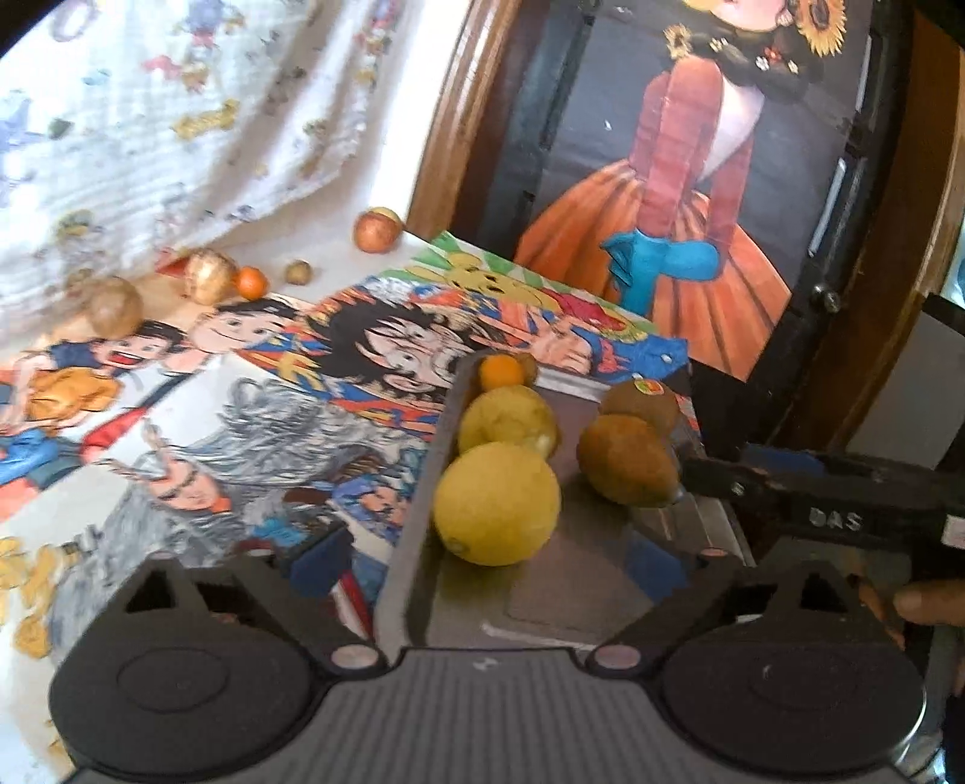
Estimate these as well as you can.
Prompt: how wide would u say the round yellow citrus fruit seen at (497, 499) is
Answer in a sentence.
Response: In reality, the round yellow citrus fruit seen at (497, 499) is 5.5 cm wide.

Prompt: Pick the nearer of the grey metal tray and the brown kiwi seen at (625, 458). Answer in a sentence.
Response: Between the grey metal tray and the brown kiwi seen at (625, 458), the one that comes first in depth is the grey metal tray.

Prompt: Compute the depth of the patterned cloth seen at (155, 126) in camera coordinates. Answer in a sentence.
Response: The depth at the patterned cloth seen at (155, 126) is 20.1 cm.

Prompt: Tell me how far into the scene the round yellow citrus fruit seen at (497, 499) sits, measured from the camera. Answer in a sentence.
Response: Relative to the camera, the round yellow citrus fruit seen at (497, 499) sits at a depth of 18.1 cm.

